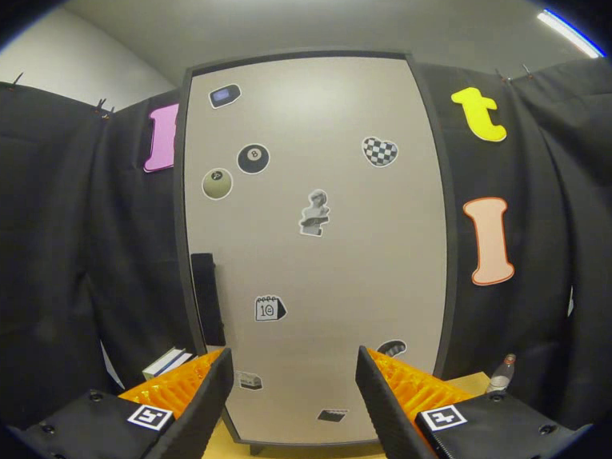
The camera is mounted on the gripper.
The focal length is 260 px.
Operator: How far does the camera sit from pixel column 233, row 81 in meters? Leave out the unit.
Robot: 0.339
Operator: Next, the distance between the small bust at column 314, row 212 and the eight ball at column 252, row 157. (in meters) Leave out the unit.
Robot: 0.118
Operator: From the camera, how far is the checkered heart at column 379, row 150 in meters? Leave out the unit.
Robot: 0.321
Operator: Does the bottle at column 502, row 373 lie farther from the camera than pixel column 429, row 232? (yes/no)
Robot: Yes.
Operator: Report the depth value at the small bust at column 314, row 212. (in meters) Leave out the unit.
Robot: 0.327
